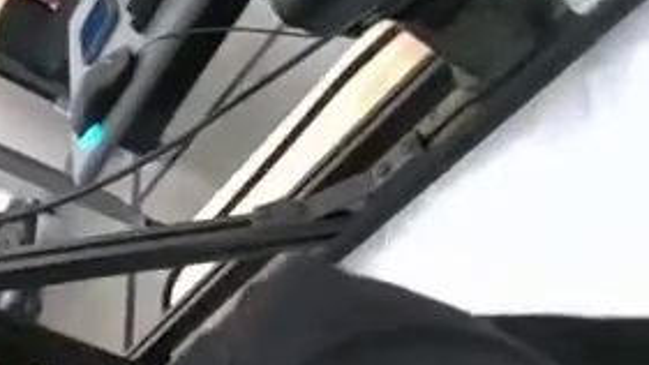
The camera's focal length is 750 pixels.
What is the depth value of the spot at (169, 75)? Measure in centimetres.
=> 76.8
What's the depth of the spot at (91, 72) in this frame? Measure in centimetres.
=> 81.8
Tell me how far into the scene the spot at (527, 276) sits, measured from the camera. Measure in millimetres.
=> 395
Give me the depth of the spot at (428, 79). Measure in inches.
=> 18.6
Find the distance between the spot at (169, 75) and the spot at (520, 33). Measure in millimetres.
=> 438
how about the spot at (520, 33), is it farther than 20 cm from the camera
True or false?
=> true
